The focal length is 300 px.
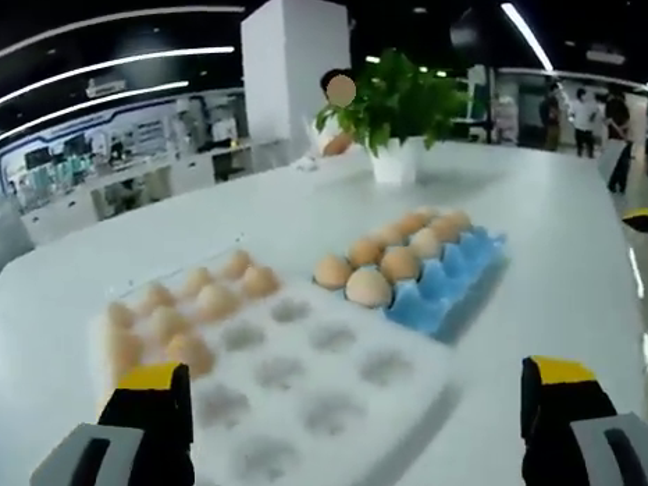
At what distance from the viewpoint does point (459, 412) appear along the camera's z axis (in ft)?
0.570

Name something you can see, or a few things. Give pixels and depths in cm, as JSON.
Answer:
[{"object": "white egg tray", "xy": [313, 389], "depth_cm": 18.4}]

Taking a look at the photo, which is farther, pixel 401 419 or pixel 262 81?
pixel 262 81

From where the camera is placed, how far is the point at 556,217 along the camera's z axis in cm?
45.4

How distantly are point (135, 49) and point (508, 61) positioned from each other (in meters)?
7.039

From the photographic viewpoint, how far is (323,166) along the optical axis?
1.119 m

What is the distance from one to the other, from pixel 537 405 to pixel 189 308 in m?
0.282

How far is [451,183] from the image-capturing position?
29.25 inches

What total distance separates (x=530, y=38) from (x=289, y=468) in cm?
610.0

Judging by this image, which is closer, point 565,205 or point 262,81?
point 565,205

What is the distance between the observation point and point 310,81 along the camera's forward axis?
10.220 feet

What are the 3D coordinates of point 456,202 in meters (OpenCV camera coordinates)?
(0.288, -0.086, 0.592)

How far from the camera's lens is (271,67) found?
3.033 meters

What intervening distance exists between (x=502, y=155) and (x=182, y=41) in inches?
186.42

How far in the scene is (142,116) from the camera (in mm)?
4682

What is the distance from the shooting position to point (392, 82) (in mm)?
599

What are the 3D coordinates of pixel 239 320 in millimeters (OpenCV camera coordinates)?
(-76, 70, 251)

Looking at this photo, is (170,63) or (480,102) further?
(170,63)
